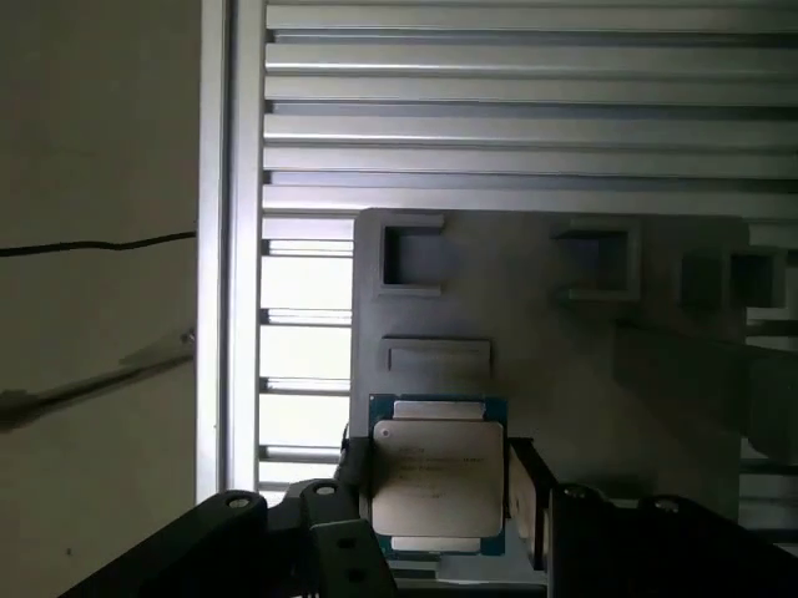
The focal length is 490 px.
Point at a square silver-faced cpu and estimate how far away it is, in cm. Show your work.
Location: (439, 467)
Opposite edges: (437, 420), (437, 550)
Size in pixels = 550 − 420 = 130 px
Real size ≈ 4.2 cm
Depth = focal length × real size / size in pixels = 490 × 4.2 / 130 = 15.8 cm
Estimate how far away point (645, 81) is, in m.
0.27
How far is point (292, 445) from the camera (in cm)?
28.5
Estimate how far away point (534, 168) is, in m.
0.28
